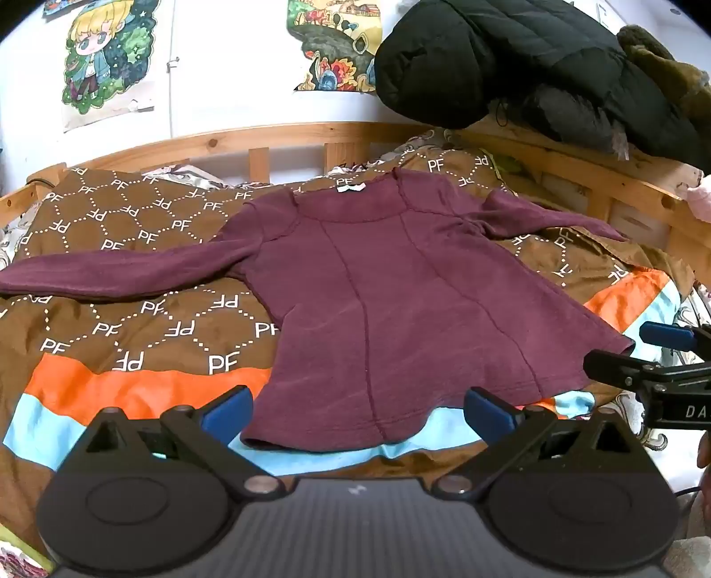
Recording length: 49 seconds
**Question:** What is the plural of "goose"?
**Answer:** Geese

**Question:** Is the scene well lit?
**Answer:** Yes, the scene is bright and easy to see.

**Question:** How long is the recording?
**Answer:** 49 seconds

**Question:** Tell me the distance between the camera and the point at (331, 35). Roughly is fine.
**Answer:** Approx. 62 cm

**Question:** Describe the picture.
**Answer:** A maroon long-sleeved garment lies spread out on a brown patterned blanket on a wooden-railed bed, with black grippers in the foreground and dark jackets piled at the upper right.

**Question:** Which has the larger distance to the camera, the black puffer jacket at (510, 62) or the wooden rail at (266, 138)?
**Answer:** The wooden rail

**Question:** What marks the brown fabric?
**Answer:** It has white letters joined by dotted white lines.

**Question:** Depth estimate for the brown patterned blanket at (132, 320), please. Roughly is fine.
**Answer:** Approx. 32 cm

